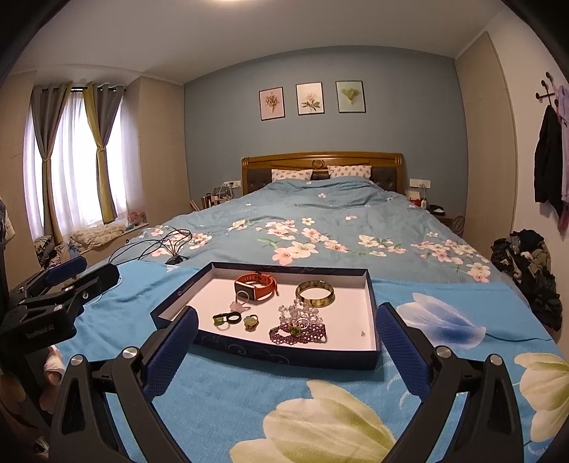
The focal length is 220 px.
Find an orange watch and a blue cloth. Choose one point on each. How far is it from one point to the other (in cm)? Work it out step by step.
Orange watch: pixel (267, 288), depth ≈ 34.7 cm
Blue cloth: pixel (218, 399), depth ≈ 17.4 cm
Offset across the image ≈ 9.5 cm
Depth offset = 34.7 - 17.4 = 17.3 cm
Straight-line distance = √(offset across the image² + depth offset²) = √(9.5² + 17.3²) = 19.7 cm
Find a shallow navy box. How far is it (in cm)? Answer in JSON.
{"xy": [356, 351], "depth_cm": 19.1}
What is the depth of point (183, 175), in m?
2.719
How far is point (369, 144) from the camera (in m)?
2.028
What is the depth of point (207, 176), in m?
2.722
